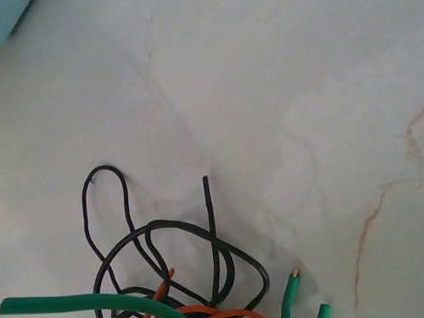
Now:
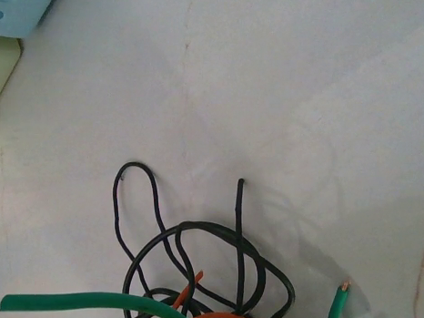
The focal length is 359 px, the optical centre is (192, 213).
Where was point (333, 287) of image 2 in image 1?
[285, 273]
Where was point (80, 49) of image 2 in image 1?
[52, 59]
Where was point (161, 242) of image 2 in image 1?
[131, 242]
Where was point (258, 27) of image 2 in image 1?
[213, 38]
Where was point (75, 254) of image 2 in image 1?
[48, 258]
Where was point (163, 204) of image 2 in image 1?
[132, 204]
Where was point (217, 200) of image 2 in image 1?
[183, 198]
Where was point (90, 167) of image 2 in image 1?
[62, 171]
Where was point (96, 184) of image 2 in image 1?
[68, 188]
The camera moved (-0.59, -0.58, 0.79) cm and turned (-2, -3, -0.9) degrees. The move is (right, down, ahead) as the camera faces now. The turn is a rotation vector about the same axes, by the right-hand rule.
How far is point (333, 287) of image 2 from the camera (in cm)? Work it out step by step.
In image 1: (285, 273)
Lens distortion: small
With the camera's turn undone = (285, 273) rotated by (2, 3, 0.9) degrees = (304, 263)
Disparity in x = 304 - 333 = -29 px
Pixels from centre = 304 - 192 = 112 px
Depth = (focal length * move right - pixels from centre * move ahead) / disparity = (359 * (-0.59) - 112 * 0.79) / (-29) = (-211.81 - 88.48) / (-29) = -300.29 / (-29) = 10.4 cm
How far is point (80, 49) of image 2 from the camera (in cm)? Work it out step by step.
In image 1: (52, 59)
Lens distortion: small
With the camera's turn undone = (52, 59) rotated by (2, 3, 0.9) degrees = (74, 45)
Disparity in x = 74 - 80 = -6 px, too small to triangulate
Depth: about 16.4 cm
